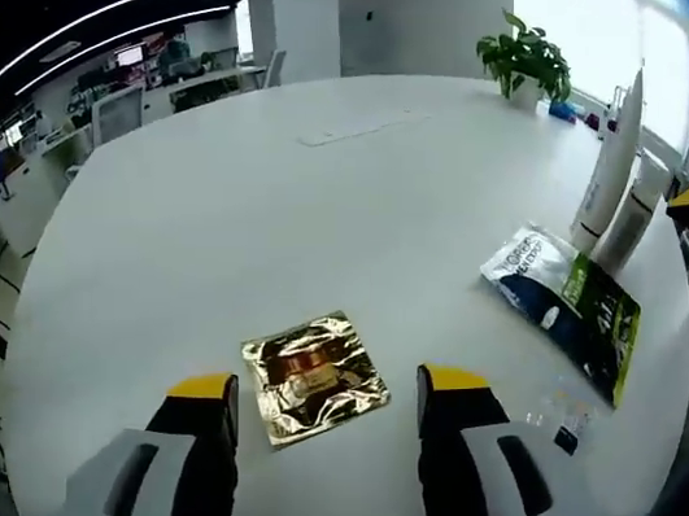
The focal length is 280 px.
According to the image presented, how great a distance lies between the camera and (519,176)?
0.300 m

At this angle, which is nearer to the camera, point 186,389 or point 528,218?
point 186,389

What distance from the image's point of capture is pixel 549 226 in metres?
0.227

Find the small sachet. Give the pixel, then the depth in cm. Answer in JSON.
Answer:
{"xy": [314, 377], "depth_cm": 13.5}

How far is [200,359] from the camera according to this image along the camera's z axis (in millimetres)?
138

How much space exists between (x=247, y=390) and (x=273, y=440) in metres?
0.031

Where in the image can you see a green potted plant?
(527, 56)

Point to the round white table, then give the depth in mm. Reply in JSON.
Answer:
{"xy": [293, 219], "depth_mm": 232}

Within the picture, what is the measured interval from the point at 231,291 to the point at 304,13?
2982 mm

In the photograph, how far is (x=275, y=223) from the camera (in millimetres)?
229

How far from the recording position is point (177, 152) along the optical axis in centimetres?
38.2

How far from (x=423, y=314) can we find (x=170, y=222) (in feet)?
0.802

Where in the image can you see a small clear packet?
(558, 402)

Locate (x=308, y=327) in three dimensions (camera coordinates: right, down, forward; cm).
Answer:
(-2.1, 4.1, 15.8)

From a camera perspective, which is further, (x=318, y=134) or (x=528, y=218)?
(x=318, y=134)

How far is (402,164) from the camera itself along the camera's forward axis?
31.0 centimetres

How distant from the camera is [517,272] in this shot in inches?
7.02

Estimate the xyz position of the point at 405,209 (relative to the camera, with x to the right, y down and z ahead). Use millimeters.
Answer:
(56, -44, 242)

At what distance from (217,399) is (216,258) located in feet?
0.467

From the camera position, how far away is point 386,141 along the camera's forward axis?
1.193 feet

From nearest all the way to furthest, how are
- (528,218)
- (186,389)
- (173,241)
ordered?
(186,389) → (173,241) → (528,218)
